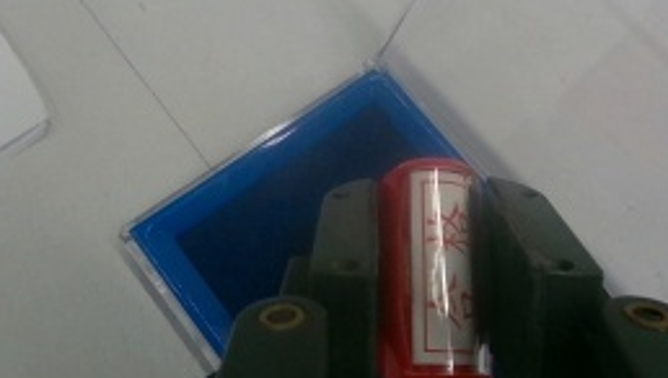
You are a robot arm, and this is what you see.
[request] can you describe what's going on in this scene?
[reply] a dark gripper is holding a red cylinder with a white label that has red characters on it. behind it is a blue square pad in a clear plastic case, lying on a pale surface. there's also a bit of something white at the left edge.
[request] Between the spot at (16, 200) and the spot at (529, 3), which is at greater depth? Return JSON.
[reply] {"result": "spot at (529, 3)"}
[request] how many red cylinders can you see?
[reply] there's one red cylinder.
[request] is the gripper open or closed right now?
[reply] partly open, closed around something
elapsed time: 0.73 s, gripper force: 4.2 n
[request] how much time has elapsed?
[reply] 0.73 s
